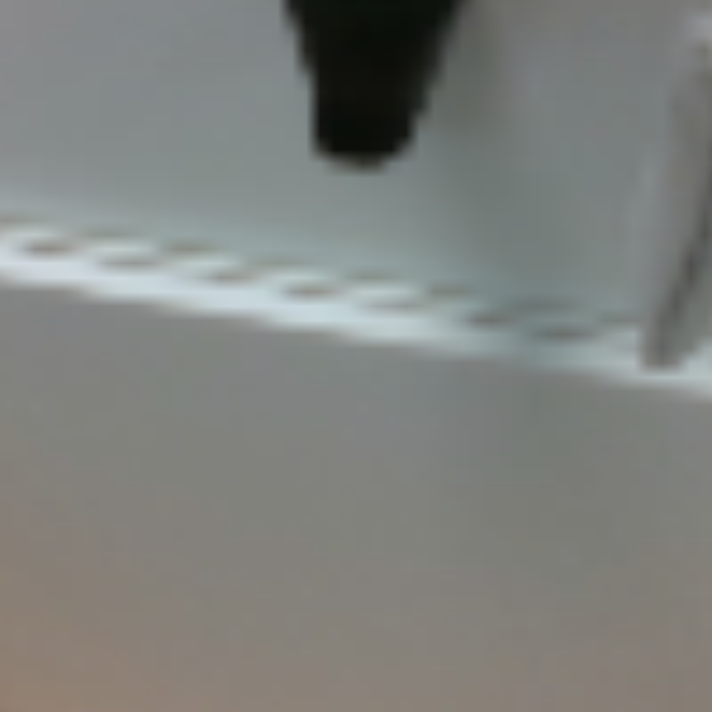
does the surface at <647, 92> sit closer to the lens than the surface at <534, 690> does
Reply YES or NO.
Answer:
YES
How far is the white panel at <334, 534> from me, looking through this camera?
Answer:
Close to 44.3 centimeters.
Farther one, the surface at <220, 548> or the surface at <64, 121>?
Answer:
It's the surface at <220, 548>.
